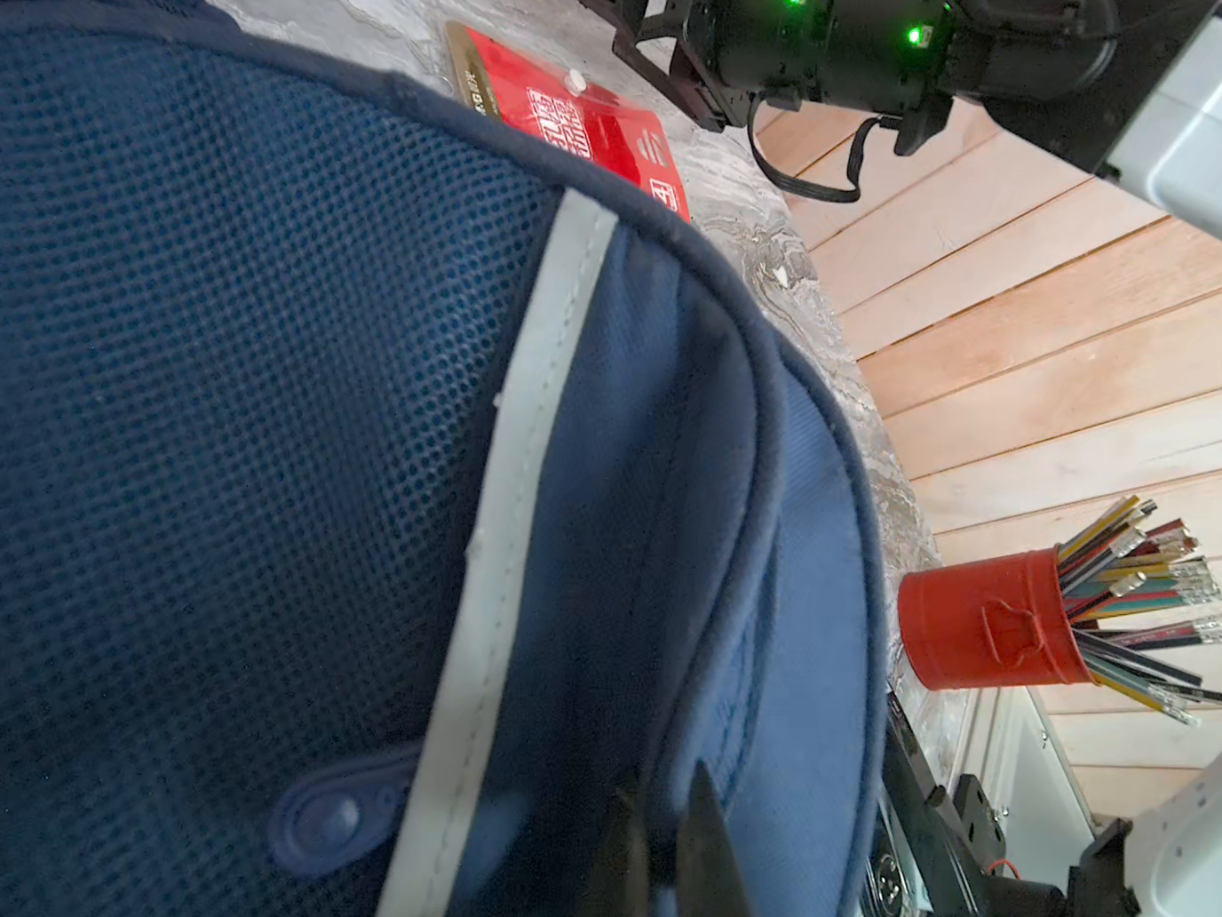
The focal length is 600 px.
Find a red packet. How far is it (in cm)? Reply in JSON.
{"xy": [512, 87], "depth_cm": 31.7}
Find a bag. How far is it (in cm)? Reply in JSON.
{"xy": [223, 287], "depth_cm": 8.7}
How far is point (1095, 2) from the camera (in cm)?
21.1
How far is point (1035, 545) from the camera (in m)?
0.61
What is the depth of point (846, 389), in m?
0.53
